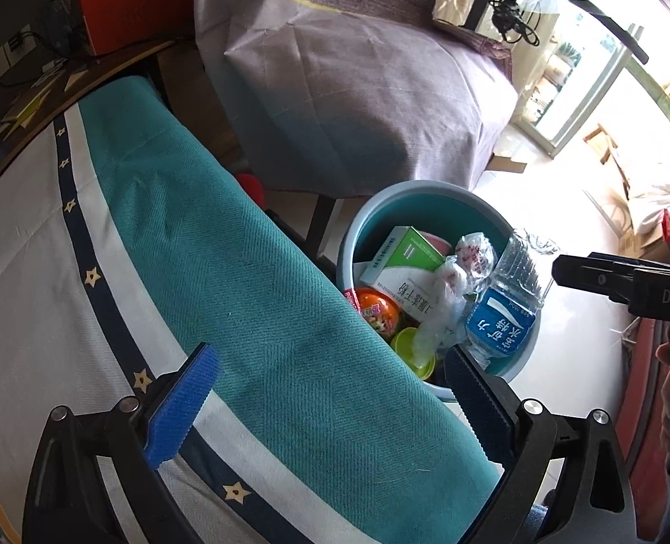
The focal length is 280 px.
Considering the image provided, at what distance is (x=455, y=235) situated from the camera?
13.54 inches

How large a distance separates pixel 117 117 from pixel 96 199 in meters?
0.132

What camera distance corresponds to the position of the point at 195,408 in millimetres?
86

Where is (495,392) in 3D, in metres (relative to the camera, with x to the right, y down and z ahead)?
(0.052, 0.039, 0.075)

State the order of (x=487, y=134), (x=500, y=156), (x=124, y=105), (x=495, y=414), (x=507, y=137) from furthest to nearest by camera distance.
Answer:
(x=507, y=137)
(x=500, y=156)
(x=487, y=134)
(x=124, y=105)
(x=495, y=414)

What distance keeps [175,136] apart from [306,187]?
0.257m

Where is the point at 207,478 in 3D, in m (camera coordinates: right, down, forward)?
(-0.075, 0.123, 0.122)

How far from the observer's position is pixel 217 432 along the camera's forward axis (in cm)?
13.5

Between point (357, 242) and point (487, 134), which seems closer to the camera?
point (357, 242)

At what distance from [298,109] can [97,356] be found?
1.130ft

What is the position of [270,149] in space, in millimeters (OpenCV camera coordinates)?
(-104, -199, 424)

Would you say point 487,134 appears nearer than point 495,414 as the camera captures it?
No

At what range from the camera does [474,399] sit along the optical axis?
0.083 meters

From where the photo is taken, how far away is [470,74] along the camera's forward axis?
1.139ft

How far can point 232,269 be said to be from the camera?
0.573ft

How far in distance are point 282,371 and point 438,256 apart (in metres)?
0.205

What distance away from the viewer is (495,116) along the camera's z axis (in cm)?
37.8

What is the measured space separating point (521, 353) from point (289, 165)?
1.349 feet

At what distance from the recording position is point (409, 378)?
0.541 feet

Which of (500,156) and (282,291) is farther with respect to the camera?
(500,156)

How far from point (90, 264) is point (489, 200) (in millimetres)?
1118

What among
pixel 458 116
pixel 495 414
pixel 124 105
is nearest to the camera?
pixel 495 414

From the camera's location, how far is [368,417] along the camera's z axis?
0.152 meters
